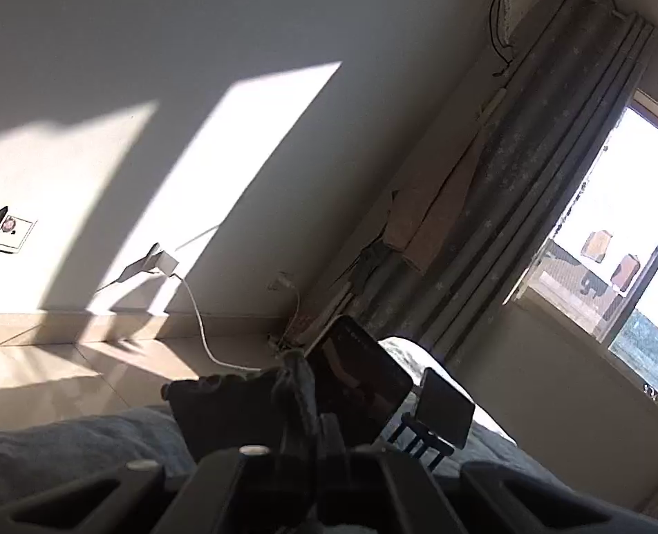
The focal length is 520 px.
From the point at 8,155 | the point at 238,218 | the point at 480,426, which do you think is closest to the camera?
the point at 8,155

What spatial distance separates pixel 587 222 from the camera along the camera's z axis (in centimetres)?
244.9

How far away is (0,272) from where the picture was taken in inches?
34.75

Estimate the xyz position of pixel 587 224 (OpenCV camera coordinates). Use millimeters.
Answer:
(1345, -240, 2449)

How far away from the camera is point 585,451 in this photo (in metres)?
2.228

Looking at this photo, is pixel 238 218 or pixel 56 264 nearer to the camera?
pixel 56 264

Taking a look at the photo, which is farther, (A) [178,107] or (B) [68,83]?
(A) [178,107]

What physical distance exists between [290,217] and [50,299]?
1.017 meters

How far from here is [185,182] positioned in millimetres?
1250

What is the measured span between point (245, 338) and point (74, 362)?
99.5 centimetres

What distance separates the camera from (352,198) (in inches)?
90.93

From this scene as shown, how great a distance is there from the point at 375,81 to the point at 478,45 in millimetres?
959

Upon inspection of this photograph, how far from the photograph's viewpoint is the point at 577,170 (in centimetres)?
226.2

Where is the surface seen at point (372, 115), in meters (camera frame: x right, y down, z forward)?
(0.168, -0.584, 1.926)

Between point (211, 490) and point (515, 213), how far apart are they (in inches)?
96.02

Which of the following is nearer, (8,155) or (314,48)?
(8,155)

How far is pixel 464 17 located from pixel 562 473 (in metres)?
2.179

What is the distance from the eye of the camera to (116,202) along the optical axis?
3.539 ft

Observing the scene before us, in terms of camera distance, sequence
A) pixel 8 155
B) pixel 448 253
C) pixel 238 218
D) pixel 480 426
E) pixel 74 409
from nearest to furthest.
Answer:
1. pixel 8 155
2. pixel 74 409
3. pixel 480 426
4. pixel 238 218
5. pixel 448 253

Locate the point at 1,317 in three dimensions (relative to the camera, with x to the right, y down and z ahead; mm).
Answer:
(-701, 98, 947)

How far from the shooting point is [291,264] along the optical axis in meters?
2.186

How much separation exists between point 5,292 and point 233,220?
0.782 metres

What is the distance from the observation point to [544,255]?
2478 mm
